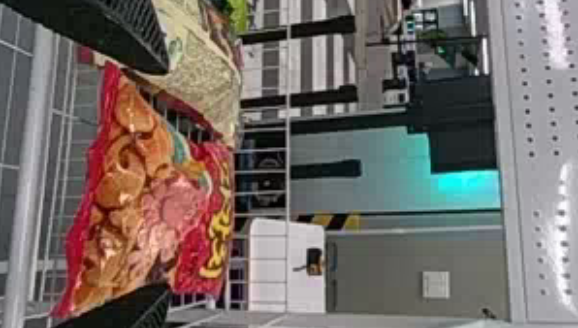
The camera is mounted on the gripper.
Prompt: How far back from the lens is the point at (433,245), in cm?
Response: 196.0 centimetres.

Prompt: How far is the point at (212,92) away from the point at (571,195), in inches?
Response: 15.2 inches.

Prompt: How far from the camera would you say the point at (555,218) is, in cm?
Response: 40.6 centimetres.

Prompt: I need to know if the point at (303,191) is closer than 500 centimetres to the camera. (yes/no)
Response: Yes.

